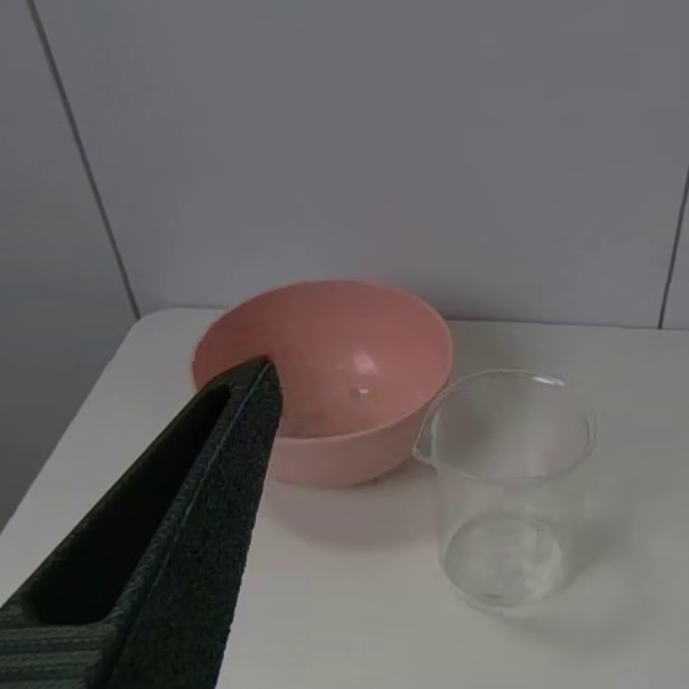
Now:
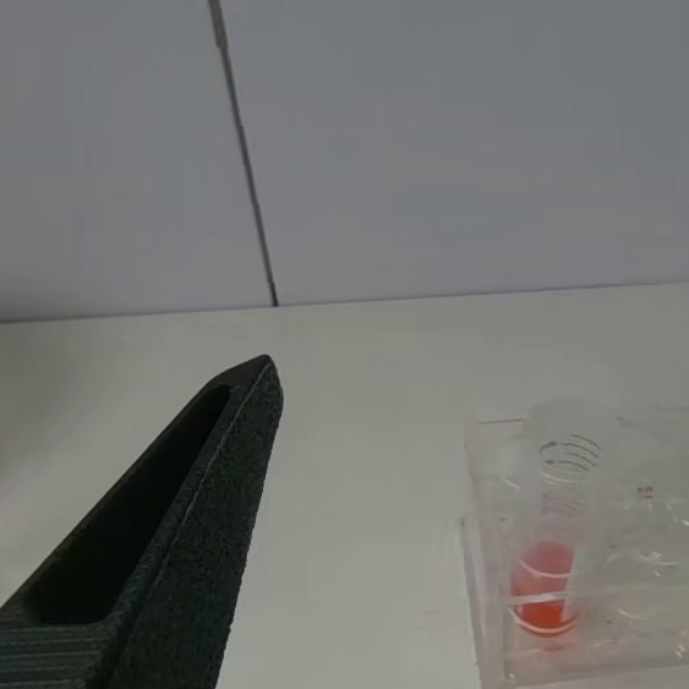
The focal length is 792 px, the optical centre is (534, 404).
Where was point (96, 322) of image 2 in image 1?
[528, 328]
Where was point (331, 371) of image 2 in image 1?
out of view
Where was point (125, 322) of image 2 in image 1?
[550, 331]
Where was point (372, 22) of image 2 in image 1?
out of view
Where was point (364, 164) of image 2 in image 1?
out of view
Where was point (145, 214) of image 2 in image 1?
[593, 255]
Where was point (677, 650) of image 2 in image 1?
out of view
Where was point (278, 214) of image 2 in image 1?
[686, 263]
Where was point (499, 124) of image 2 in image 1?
out of view
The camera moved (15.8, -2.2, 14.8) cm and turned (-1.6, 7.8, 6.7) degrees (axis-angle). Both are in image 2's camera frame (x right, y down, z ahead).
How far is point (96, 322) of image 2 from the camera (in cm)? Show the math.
In image 1: (528, 328)
Lens distortion: small
Without the rotation = (528, 328) rotated by (1.6, -7.8, -6.7) degrees = (409, 312)
Shift in x = 409 − 96 = 313 px
Pixels from centre = 409 − 534 = -125 px
Depth = (focal length × move right − pixels from centre × move ahead) / shift = (792 × 15.8 − (-125) × 14.8) / 313 = (12513.6 − (-1850)) / 313 = 14363.6 / 313 = 45.9 cm
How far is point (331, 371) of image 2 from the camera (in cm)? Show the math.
In image 1: out of view, so can't triangulate
Depth by eye ≈ 43.4 cm
